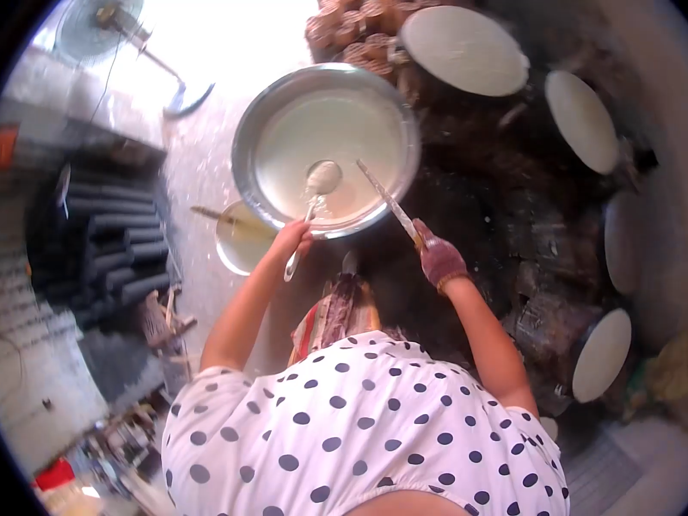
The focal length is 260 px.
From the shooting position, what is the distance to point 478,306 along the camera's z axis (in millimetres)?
413

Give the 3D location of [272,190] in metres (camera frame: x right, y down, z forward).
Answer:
(-0.243, -0.226, 0.848)

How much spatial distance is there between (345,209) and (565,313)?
0.926 meters

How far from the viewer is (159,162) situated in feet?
4.658

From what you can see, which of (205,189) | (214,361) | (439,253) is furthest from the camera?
(205,189)

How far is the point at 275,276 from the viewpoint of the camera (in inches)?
19.13

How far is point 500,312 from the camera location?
1.274m

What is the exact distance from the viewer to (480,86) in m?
0.537

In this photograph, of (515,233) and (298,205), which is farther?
(515,233)

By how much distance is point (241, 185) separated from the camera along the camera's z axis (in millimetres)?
719

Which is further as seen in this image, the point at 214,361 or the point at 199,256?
the point at 199,256

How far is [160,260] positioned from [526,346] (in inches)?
83.20

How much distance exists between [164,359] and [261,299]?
59.30 inches

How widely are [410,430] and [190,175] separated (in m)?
1.775

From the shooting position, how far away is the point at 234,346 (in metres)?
0.391

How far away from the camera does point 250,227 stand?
0.860 metres

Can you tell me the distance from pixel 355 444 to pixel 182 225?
171.4 cm

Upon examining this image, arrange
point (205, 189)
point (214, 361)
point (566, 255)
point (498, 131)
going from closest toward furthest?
1. point (214, 361)
2. point (566, 255)
3. point (498, 131)
4. point (205, 189)

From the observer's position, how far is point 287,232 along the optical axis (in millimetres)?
528

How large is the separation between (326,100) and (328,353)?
2.512 ft

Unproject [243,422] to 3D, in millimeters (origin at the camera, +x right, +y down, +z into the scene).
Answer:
(-97, 152, 198)

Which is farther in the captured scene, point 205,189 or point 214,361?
point 205,189

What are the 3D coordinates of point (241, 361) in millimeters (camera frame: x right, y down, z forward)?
(-173, 169, 389)
